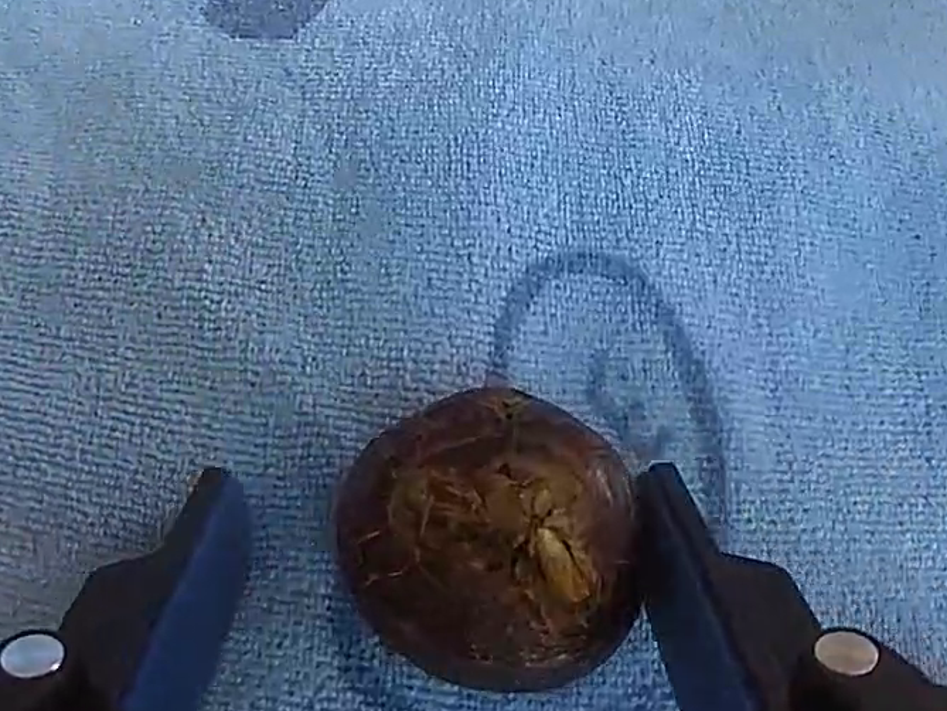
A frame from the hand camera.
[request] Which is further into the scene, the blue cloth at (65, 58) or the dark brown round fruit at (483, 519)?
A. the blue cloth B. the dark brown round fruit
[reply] A
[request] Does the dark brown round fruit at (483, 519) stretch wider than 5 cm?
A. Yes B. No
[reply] B
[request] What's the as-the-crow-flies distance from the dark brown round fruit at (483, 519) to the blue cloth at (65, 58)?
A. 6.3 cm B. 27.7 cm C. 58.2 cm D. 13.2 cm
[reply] D
